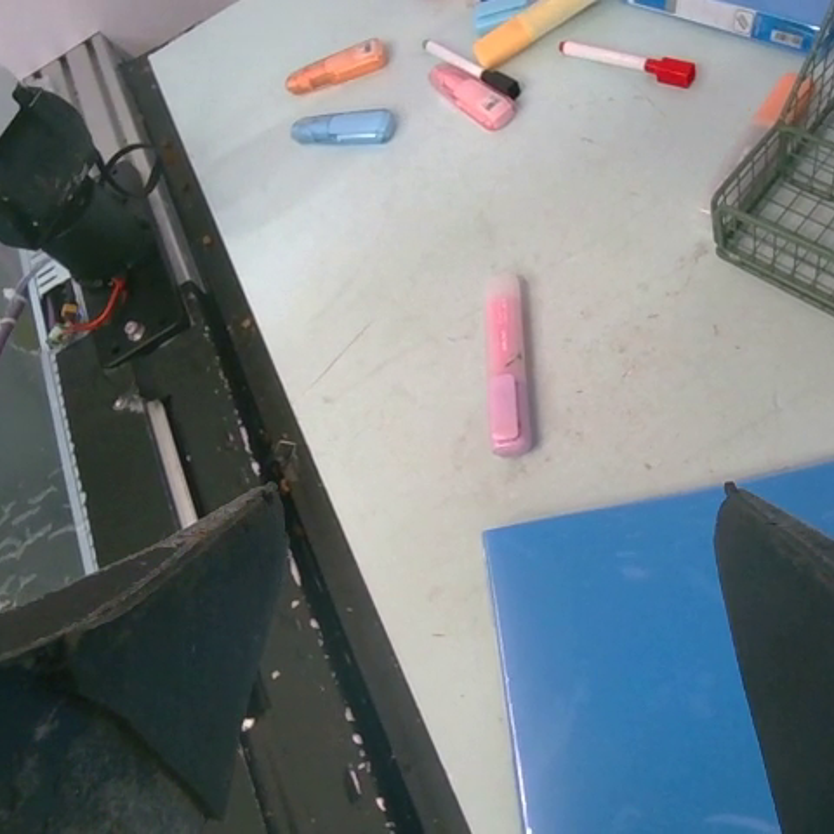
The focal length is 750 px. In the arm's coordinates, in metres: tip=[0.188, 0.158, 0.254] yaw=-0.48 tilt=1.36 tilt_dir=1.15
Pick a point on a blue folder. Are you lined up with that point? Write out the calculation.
Blue folder: at (626, 695)
Spot straight below the gripper: (631, 665)
Offset right in the image ≈ -0.003 m
Offset up in the image ≈ -0.014 m
Image right, in the arm's axes = (cos(yaw), sin(yaw)) = (cos(-0.48), sin(-0.48)) = (0.887, -0.462)
Image up, in the arm's axes = (-sin(yaw), cos(yaw)) = (0.462, 0.887)
Move = offset right × image right + offset up × image up = -0.003 × (0.887, -0.462) + (-0.014) × (0.462, 0.887) = (-0.009, -0.011) m
Target = tip + move = (0.188, 0.158) + (-0.009, -0.011) = (0.179, 0.147) m
Distance to move = √((-0.009)² + (-0.011)²) = 0.014 m
Lined up (within 0.02 m)? 0.014 < 0.02, so yes
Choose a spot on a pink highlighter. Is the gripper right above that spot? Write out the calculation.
Pink highlighter: at (503, 296)
Spot straight below the gripper: (631, 665)
Offset right in the image ≈ -0.062 m
Offset up in the image ≈ 0.220 m
Image right, in the arm's axes = (cos(yaw), sin(yaw)) = (cos(-0.48), sin(-0.48)) = (0.887, -0.462)
Image up, in the arm's axes = (-sin(yaw), cos(yaw)) = (0.462, 0.887)
Move = offset right × image right + offset up × image up = -0.062 × (0.887, -0.462) + 0.220 × (0.462, 0.887) = (0.047, 0.224) m
Target = tip + move = (0.188, 0.158) + (0.047, 0.224) = (0.235, 0.382) m
Distance to move = √(0.047² + 0.224²) = 0.229 m
Lined up (within 0.02 m)? 0.229 ≥ 0.02, so no
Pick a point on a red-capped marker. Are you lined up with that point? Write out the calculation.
Red-capped marker: at (671, 70)
Spot straight below the gripper: (631, 665)
Offset right in the image ≈ 0.057 m
Offset up in the image ≈ 0.380 m
Image right, in the arm's axes = (cos(yaw), sin(yaw)) = (cos(-0.48), sin(-0.48)) = (0.887, -0.462)
Image up, in the arm's axes = (-sin(yaw), cos(yaw)) = (0.462, 0.887)
Move = offset right × image right + offset up × image up = 0.057 × (0.887, -0.462) + 0.380 × (0.462, 0.887) = (0.226, 0.311) m
Target = tip + move = (0.188, 0.158) + (0.226, 0.311) = (0.414, 0.469) m
Distance to move = √(0.226² + 0.311²) = 0.384 m
Lined up (within 0.02 m)? 0.384 ≥ 0.02, so no
